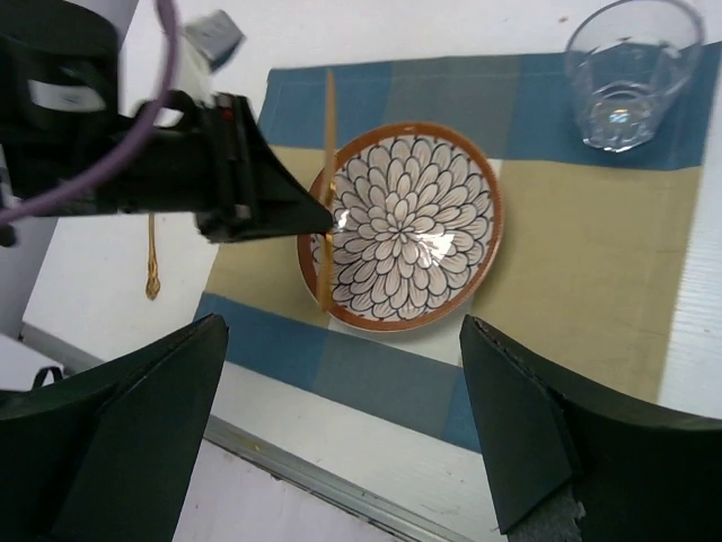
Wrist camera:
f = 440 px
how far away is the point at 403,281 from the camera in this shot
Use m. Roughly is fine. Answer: 0.42m
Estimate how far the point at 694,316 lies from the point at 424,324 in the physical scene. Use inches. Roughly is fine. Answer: 8in
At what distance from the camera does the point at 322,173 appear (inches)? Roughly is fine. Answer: 18in
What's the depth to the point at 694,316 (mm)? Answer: 325mm
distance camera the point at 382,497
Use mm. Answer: 396mm
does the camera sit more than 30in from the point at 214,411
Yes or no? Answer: No
